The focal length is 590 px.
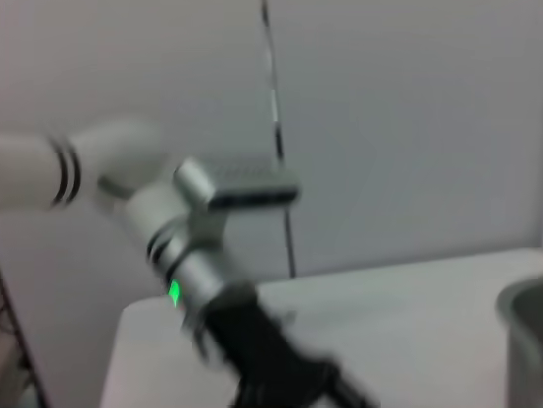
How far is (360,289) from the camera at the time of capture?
75.5 centimetres

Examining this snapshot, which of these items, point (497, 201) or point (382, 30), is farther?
point (497, 201)

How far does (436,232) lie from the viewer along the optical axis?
0.81m

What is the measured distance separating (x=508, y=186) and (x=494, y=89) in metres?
0.14

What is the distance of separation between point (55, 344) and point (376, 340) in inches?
17.14

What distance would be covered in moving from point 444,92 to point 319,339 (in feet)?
1.10

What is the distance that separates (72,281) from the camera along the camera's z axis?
0.78m

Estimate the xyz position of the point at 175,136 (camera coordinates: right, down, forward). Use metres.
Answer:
(-0.114, -0.080, 0.714)

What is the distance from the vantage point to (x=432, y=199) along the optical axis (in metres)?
0.79

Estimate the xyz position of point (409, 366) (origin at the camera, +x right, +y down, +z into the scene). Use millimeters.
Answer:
(142, 167, 612)

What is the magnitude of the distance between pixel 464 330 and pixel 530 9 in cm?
38.1

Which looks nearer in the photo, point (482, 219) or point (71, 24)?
point (71, 24)

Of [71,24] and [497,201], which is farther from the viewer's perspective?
[497,201]

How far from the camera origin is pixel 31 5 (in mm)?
637

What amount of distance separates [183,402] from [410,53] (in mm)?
464

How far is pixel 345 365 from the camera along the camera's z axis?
0.62 m

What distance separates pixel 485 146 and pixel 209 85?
361 millimetres

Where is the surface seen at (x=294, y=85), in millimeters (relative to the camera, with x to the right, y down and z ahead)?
(27, -140, 702)

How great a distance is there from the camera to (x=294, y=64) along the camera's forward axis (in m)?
0.69

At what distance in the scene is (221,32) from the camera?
668mm

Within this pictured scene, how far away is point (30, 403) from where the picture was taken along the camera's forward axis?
163.6 cm
